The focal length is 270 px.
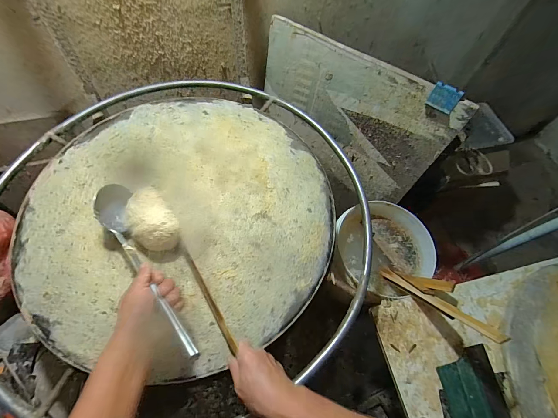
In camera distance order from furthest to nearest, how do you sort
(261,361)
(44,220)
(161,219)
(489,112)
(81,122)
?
(489,112)
(81,122)
(44,220)
(161,219)
(261,361)

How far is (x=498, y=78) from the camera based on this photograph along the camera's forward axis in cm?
122.3

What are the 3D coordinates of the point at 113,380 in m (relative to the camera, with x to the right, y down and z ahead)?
(-0.189, 0.197, 0.310)

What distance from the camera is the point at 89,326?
1.513 ft

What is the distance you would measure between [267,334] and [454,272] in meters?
1.254

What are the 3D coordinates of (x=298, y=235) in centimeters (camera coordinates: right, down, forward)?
(4.0, 5.6, 56.4)

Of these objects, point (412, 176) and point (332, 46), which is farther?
point (412, 176)

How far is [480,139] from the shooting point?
1187 mm

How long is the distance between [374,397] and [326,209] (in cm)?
100.8

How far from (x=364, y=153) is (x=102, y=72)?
841mm

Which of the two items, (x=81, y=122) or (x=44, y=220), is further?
(x=81, y=122)

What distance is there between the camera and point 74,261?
1.664 feet

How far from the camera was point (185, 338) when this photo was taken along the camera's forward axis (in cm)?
35.2

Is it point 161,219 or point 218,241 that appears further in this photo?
point 218,241

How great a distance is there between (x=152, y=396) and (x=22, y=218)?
0.949 metres

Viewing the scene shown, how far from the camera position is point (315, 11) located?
0.818 m

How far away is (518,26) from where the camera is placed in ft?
3.520

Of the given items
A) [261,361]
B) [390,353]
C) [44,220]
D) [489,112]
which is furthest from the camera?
[489,112]

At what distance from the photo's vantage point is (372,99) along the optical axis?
2.550 feet

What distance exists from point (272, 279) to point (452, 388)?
0.490 metres

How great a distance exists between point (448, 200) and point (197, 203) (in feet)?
5.057

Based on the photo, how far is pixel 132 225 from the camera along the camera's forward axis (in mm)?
506

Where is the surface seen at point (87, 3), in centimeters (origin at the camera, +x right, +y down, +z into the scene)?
(-45.9, -49.5, 65.0)
